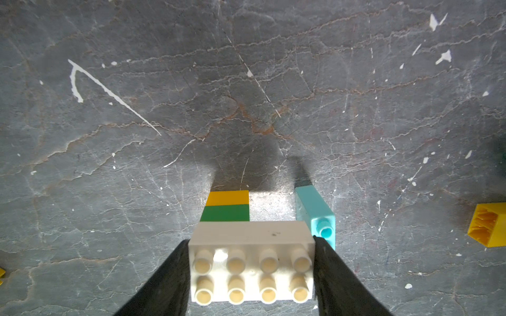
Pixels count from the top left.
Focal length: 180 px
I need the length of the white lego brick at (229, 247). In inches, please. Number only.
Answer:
2.3
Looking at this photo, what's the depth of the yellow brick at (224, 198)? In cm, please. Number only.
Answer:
13.4
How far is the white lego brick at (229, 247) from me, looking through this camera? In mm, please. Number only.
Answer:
85
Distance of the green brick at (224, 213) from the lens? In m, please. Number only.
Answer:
0.118
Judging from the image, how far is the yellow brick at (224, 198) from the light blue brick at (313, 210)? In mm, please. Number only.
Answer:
64
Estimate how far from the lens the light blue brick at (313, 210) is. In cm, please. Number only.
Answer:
11.6
